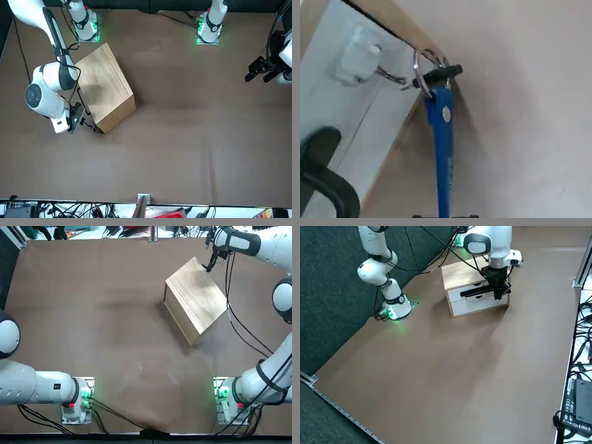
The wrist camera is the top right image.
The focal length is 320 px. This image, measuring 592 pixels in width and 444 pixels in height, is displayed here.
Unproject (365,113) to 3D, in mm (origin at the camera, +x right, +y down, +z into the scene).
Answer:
(-47, 3, 191)

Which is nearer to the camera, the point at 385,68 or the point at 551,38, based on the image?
the point at 385,68

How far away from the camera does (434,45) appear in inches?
10.06

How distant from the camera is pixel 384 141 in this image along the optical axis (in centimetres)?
26.1

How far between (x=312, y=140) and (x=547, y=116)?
0.692ft

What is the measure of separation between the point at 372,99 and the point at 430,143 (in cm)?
12.7

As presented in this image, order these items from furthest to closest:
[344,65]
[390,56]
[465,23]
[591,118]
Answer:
[465,23], [591,118], [390,56], [344,65]

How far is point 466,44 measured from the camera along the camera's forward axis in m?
0.302

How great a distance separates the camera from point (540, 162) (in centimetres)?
29.0

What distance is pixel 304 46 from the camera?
0.362 ft

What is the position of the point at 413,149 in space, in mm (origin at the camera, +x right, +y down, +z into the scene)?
(-31, 40, 310)

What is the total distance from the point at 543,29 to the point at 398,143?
17.3 cm

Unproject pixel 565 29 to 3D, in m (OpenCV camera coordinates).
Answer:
(0.108, -0.072, 0.287)

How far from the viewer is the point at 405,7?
31.2cm

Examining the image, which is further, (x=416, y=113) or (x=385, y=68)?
(x=416, y=113)

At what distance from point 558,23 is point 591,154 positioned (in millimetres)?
124

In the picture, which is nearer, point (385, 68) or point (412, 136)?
point (385, 68)

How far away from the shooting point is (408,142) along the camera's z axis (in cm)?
31.0

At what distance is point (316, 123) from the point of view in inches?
5.70

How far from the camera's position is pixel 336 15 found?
0.390ft

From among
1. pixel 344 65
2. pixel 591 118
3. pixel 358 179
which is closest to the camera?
pixel 344 65

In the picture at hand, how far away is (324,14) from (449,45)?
0.654 feet

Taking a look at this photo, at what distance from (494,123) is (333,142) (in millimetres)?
171
